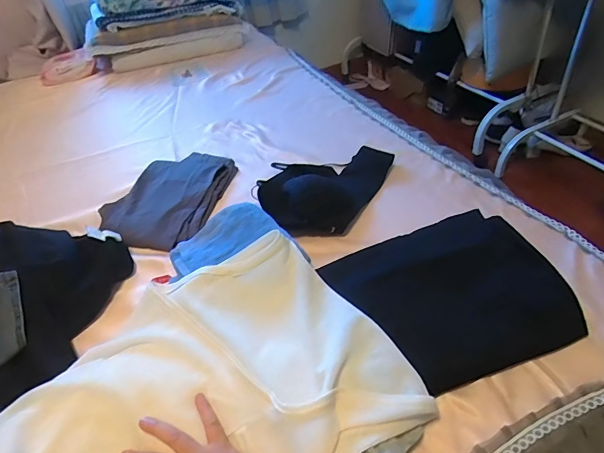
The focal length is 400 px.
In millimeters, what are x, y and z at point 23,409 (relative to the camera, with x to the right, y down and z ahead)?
(-340, 223, 493)

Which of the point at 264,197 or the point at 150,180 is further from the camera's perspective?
the point at 150,180

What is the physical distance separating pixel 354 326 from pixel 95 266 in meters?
0.441

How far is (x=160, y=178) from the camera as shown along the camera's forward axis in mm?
842

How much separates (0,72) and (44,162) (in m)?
0.784

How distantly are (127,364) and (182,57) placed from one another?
1.259 meters

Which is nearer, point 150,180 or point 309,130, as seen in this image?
point 150,180

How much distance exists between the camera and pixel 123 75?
1401 mm

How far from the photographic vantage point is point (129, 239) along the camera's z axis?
2.428ft

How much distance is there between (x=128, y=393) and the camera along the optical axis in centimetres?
49.8

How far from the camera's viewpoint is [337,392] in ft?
1.471

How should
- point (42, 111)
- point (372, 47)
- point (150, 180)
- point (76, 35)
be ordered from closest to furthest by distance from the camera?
1. point (150, 180)
2. point (42, 111)
3. point (76, 35)
4. point (372, 47)

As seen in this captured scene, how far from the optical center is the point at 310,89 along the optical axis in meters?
1.148

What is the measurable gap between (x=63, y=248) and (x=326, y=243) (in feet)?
1.462

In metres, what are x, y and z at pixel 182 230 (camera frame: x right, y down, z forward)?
(-0.218, 0.007, 0.740)

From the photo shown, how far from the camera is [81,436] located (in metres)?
0.467

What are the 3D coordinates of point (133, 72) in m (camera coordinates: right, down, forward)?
(-0.588, -0.539, 1.410)

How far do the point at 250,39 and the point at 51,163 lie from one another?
33.95 inches

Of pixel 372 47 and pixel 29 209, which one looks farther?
pixel 372 47

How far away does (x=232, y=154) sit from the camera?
0.938 meters

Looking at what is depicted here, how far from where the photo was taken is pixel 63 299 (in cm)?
61.9

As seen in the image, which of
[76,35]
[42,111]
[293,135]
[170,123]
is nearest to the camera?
[293,135]

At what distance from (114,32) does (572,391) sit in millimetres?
1534
